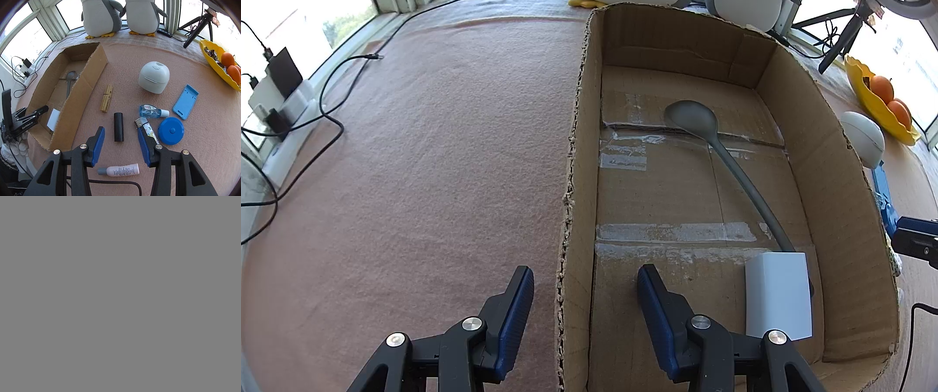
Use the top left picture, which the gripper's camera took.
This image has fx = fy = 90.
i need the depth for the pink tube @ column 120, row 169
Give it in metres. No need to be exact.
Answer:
It's 0.13 metres away.
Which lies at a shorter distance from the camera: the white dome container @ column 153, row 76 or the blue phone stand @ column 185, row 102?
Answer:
The nearer one is the white dome container.
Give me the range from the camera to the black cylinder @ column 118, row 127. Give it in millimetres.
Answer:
The camera is 157 millimetres from the black cylinder @ column 118, row 127.
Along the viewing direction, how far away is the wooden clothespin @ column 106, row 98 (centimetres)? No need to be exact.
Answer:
The camera is 18 centimetres from the wooden clothespin @ column 106, row 98.
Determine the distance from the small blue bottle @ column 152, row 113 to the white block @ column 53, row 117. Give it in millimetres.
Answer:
My estimate is 206 millimetres.
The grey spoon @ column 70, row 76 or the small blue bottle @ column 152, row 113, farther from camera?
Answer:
Probably the grey spoon.
